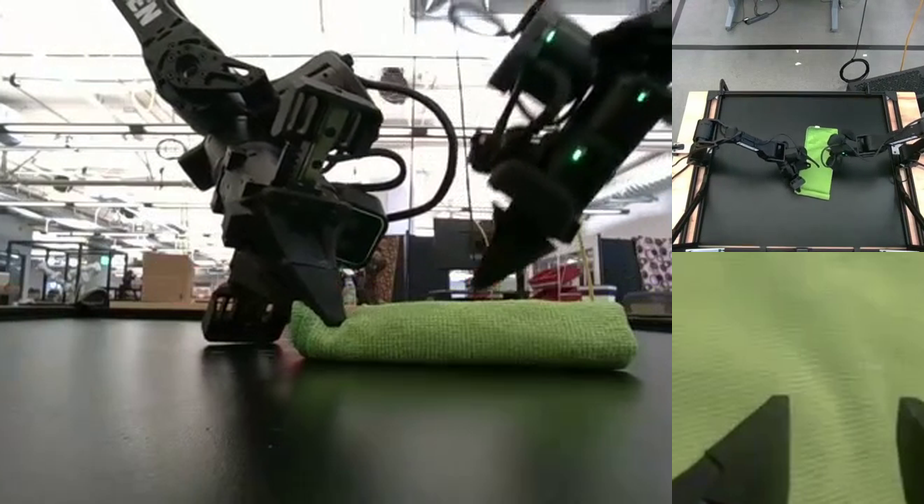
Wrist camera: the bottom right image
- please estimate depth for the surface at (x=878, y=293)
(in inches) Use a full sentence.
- The depth of the surface at (x=878, y=293) is 6.6 inches.
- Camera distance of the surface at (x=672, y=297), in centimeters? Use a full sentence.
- The estimated depth of the surface at (x=672, y=297) from the camera is 16.6 centimeters.
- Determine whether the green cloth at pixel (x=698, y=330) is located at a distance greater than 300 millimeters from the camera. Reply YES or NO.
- NO
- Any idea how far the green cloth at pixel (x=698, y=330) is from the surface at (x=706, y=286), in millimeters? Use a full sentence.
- The distance separating the green cloth at pixel (x=698, y=330) and the surface at (x=706, y=286) is roughly 17 millimeters.
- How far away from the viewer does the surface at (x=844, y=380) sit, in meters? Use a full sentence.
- In this image, the depth of the surface at (x=844, y=380) is roughly 0.159 meters.
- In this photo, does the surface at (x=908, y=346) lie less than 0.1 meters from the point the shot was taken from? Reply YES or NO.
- NO
